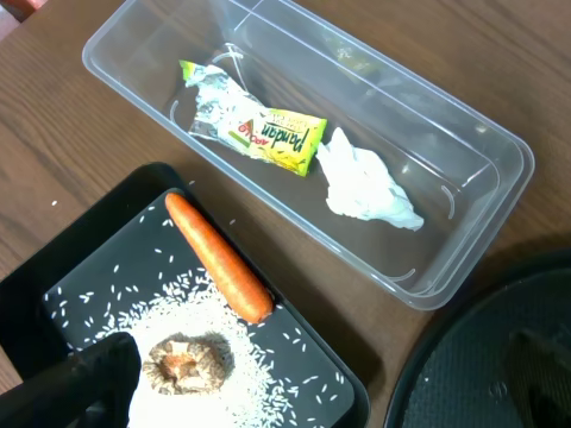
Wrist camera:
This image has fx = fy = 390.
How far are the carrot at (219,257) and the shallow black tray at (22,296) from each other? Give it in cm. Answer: 17.9 cm.
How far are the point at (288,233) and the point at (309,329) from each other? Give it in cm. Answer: 8.8 cm.
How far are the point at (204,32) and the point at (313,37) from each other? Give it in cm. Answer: 13.2 cm.
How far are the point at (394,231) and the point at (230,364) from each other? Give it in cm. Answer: 17.8 cm.
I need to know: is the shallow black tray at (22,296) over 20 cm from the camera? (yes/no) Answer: Yes.
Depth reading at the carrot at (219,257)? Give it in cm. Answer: 32.9 cm.
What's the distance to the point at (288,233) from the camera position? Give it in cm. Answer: 35.0 cm.
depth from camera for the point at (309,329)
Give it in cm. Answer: 30.6 cm.
